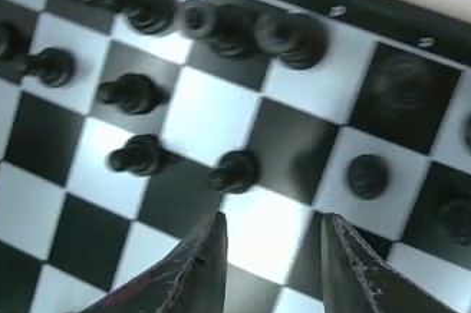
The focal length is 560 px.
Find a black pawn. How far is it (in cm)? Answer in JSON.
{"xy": [366, 173], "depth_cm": 18.4}
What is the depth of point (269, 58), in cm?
20.1
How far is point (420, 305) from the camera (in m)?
0.088
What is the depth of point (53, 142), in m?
0.223
